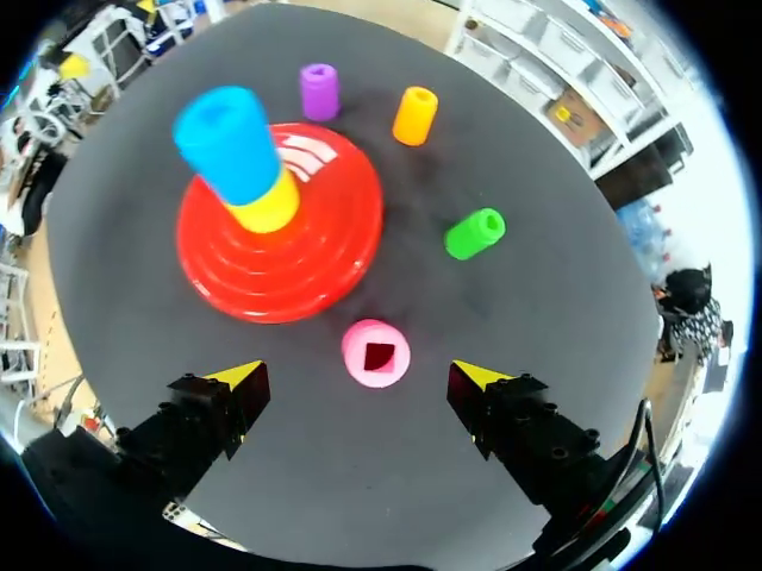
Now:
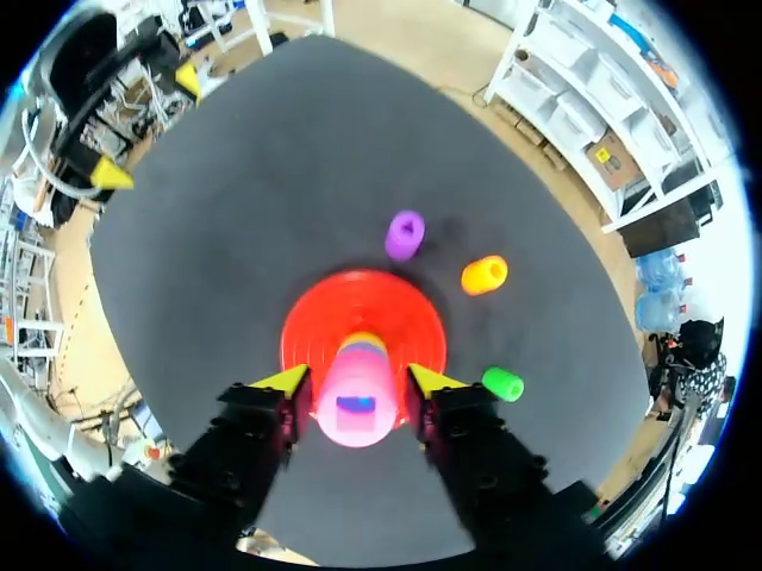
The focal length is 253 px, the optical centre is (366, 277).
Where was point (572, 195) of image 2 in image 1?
hidden
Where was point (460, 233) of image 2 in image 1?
[387, 98]
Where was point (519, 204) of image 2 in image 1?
[454, 82]
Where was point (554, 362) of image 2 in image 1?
[541, 231]
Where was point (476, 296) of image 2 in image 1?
[415, 146]
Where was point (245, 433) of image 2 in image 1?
on the gripper
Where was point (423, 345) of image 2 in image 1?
[346, 179]
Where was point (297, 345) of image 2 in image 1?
[199, 204]
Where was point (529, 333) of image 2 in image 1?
[496, 190]
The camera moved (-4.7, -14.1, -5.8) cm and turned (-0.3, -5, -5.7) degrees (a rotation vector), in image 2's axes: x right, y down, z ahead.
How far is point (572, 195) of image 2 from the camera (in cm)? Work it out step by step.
In image 1: hidden, so can't triangulate
Depth ≈ 103.3 cm
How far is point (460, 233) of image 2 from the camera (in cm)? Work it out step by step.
In image 1: (387, 98)
Lens distortion: too large to triangulate
Depth ≈ 27.4 cm
